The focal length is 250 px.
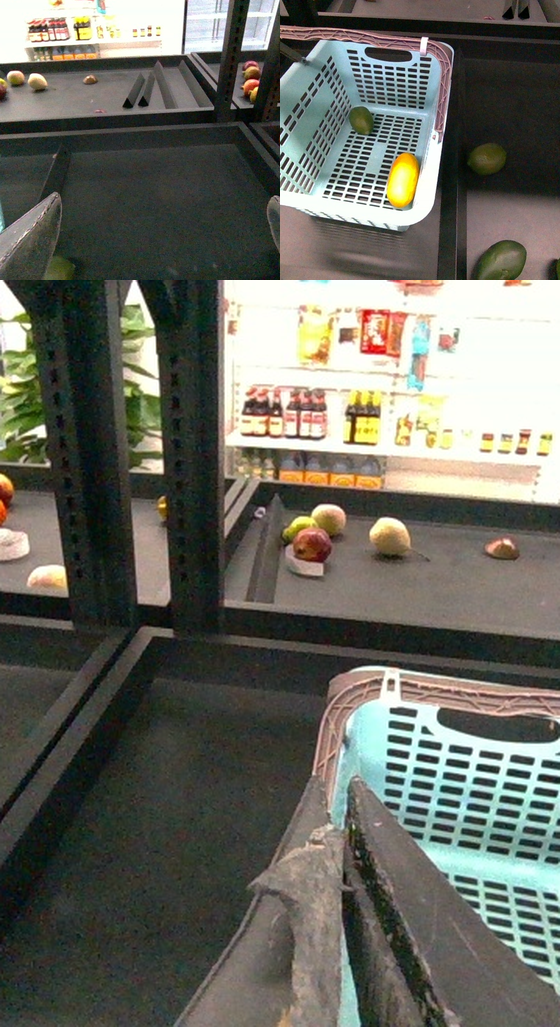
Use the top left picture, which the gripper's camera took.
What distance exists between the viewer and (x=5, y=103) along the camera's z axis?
1.169 m

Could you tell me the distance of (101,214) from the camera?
0.604 m

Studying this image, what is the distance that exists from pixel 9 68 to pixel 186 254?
1.480 metres

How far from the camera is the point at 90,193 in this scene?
665 mm

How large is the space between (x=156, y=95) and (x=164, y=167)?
0.551 m

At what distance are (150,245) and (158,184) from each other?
191 mm

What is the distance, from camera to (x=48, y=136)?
0.801m

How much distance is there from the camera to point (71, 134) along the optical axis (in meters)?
0.805

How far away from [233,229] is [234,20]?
531 millimetres

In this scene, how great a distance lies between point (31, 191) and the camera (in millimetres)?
676

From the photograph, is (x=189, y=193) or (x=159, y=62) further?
(x=159, y=62)

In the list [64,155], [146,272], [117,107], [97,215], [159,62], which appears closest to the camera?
[146,272]

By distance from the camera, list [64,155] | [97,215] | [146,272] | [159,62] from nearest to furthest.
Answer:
[146,272], [97,215], [64,155], [159,62]

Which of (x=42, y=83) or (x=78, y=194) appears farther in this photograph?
(x=42, y=83)

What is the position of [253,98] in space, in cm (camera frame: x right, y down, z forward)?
(47.4, -17.5, 105.0)

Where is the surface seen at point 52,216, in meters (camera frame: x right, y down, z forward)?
(-0.031, 0.027, 0.088)

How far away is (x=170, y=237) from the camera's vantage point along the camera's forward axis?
54.6 cm

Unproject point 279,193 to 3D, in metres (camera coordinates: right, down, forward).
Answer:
(0.338, 0.129, 0.596)

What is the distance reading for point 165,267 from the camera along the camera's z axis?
48.9 centimetres

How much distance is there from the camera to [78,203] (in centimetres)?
63.5

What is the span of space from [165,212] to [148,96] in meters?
0.674

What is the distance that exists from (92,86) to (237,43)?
2.652ft
